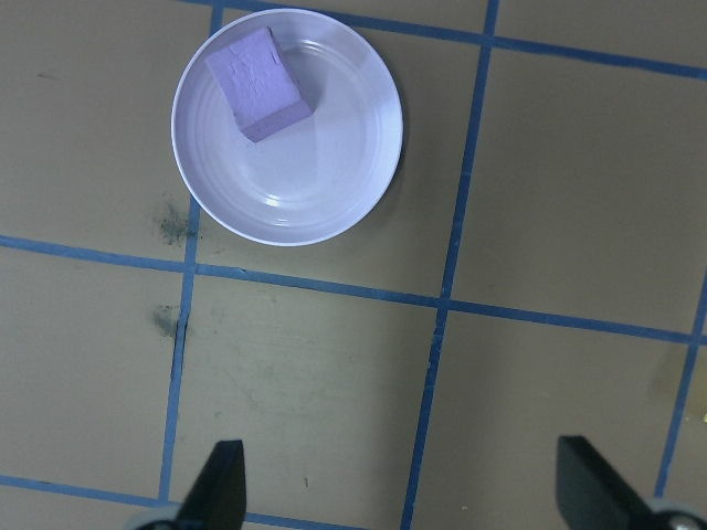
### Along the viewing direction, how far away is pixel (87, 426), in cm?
Around 49.5 centimeters

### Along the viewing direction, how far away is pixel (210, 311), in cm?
Around 48.3 centimeters

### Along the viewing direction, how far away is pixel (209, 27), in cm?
Around 45.5 centimeters

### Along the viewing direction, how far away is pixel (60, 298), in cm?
Around 48.2 centimeters

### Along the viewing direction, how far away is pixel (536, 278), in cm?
Around 47.6 centimeters

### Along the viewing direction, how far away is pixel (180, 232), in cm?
Around 47.5 centimeters

